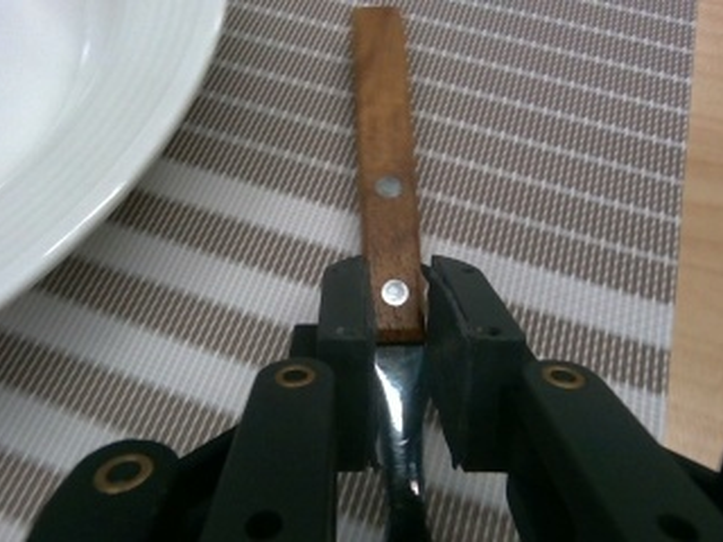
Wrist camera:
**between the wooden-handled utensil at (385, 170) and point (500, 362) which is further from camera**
wooden-handled utensil at (385, 170)

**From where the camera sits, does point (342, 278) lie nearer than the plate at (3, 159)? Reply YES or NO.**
YES.

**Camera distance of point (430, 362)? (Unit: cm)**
9.0

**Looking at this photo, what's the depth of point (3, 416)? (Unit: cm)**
10.7

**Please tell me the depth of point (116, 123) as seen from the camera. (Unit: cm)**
10.2

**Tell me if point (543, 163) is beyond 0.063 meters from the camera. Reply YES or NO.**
YES.

